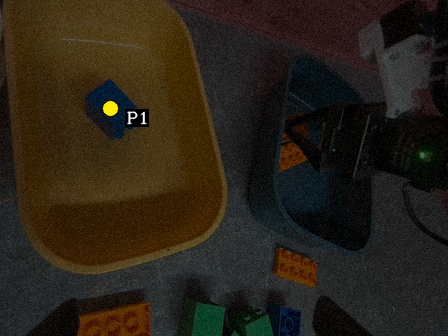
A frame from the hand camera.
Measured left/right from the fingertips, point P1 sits 8.0 cm left.
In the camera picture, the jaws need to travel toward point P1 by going up.
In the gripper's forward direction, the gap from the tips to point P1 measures 17.3 cm.
